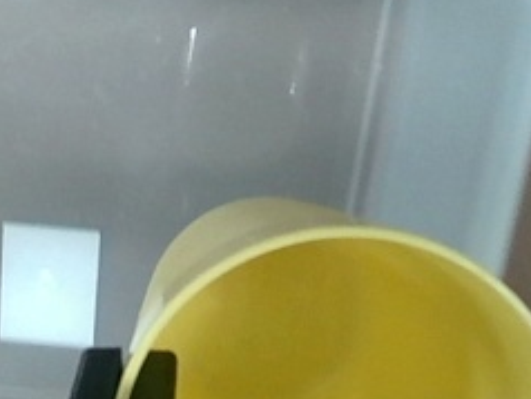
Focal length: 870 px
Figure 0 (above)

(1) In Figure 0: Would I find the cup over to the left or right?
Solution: right
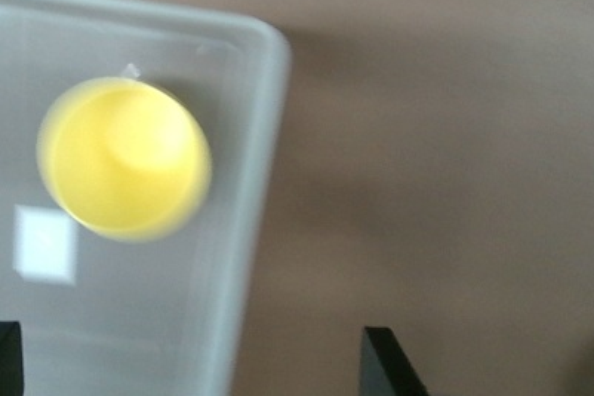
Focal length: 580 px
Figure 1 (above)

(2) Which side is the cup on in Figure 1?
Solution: left
